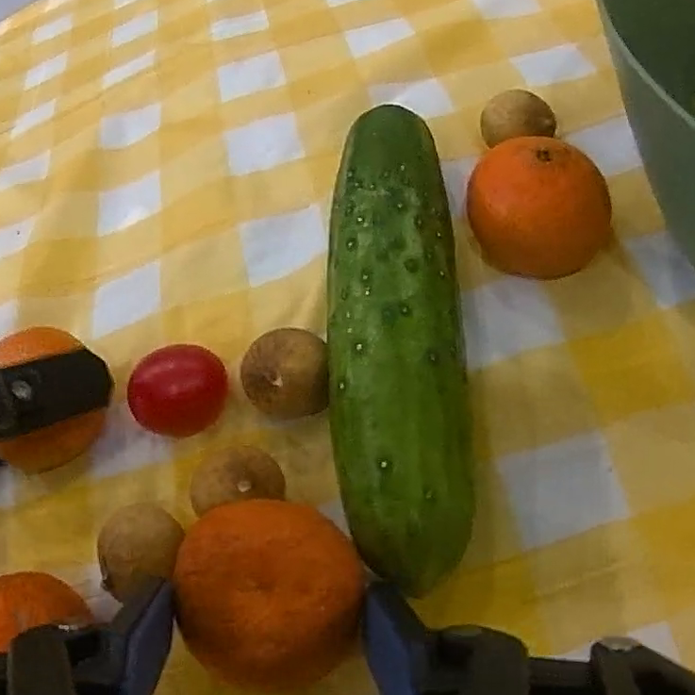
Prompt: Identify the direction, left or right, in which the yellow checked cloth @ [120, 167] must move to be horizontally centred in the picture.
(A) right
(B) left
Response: A

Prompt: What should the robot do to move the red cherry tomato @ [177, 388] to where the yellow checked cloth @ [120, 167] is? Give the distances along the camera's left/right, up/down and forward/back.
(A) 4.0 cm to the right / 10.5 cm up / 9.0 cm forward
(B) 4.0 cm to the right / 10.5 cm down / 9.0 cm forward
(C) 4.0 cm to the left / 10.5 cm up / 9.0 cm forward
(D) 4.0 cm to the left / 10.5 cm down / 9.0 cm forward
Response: C

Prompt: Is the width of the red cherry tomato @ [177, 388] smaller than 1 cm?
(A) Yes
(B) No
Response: B

